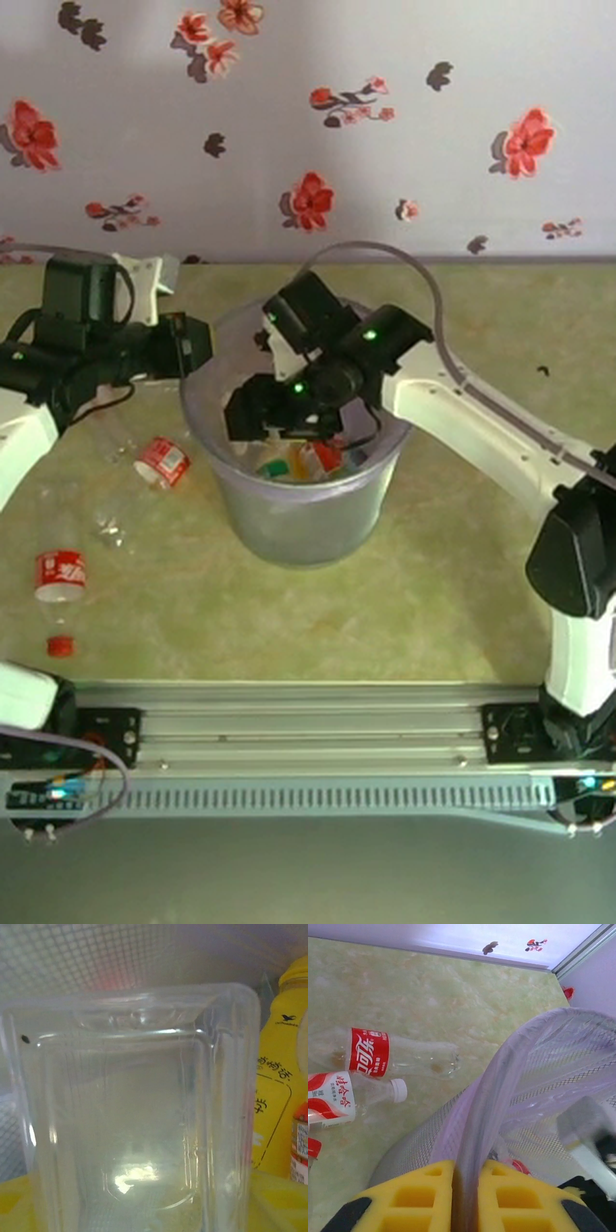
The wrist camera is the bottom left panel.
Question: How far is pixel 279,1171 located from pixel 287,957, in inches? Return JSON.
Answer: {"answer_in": 7.2}

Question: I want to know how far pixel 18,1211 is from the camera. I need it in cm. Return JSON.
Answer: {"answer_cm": 6.0}

